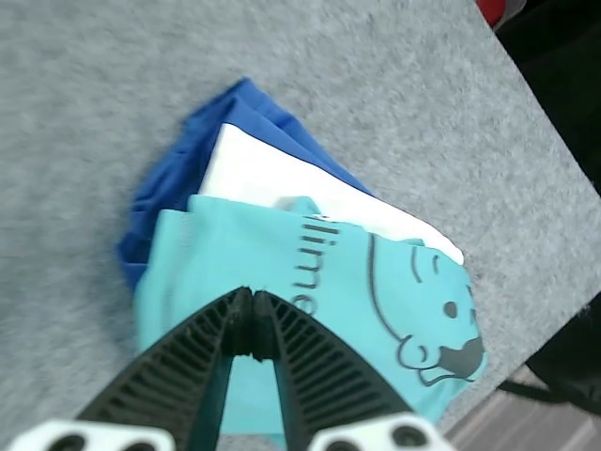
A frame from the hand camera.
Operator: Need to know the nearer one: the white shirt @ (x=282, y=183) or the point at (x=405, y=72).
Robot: the white shirt @ (x=282, y=183)
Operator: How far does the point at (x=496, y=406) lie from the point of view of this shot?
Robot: 1031 millimetres
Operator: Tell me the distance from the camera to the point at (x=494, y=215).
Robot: 312 millimetres
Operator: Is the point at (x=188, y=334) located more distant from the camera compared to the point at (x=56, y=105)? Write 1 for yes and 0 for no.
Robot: 0
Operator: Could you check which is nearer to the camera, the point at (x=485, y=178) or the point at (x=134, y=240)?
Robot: the point at (x=134, y=240)
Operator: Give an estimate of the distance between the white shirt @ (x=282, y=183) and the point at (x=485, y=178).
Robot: 159 millimetres
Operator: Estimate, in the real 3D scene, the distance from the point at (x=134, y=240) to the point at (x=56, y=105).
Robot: 99 millimetres
